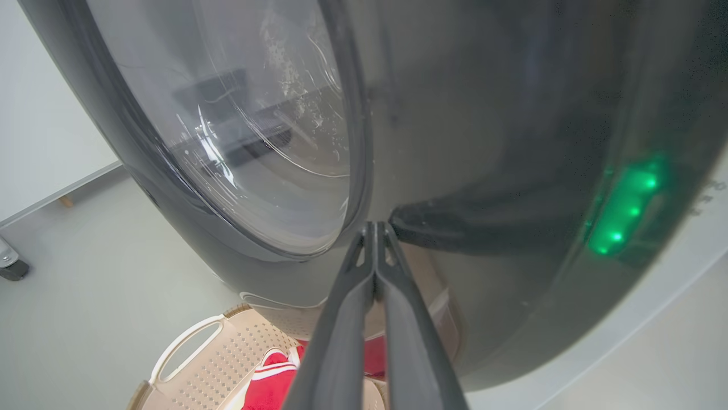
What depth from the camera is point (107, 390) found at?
0.423 meters

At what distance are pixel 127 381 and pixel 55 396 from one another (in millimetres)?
116

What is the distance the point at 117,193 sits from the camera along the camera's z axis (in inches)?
32.04

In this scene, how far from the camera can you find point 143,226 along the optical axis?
707mm

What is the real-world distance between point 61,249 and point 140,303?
0.325m

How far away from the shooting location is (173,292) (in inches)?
22.11

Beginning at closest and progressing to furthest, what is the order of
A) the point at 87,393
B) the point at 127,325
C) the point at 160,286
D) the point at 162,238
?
the point at 87,393 → the point at 127,325 → the point at 160,286 → the point at 162,238

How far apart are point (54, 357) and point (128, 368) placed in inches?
5.94

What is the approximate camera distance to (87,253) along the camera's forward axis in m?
0.640

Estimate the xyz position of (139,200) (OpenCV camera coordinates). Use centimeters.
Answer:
(-63.4, -0.4, 79.0)

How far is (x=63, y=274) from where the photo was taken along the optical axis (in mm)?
595

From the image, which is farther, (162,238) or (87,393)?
(162,238)

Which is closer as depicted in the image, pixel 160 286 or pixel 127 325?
pixel 127 325

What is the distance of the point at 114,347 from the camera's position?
1.564 ft

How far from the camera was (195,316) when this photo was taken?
20.66 inches

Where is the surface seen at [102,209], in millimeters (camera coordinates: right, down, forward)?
(-720, 22, 760)

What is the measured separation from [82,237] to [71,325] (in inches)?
10.84
